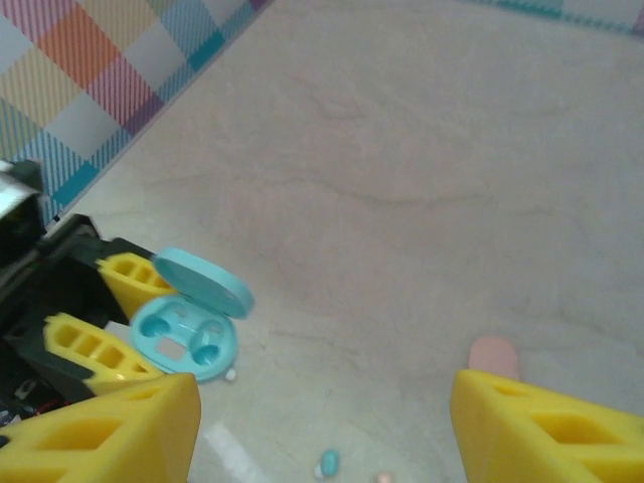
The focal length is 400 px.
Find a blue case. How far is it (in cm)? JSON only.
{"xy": [186, 343], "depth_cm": 20.2}
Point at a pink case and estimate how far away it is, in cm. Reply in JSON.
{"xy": [493, 354], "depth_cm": 34.8}
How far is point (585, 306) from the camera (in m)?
0.364
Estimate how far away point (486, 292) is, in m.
0.394
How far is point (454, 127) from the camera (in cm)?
48.8
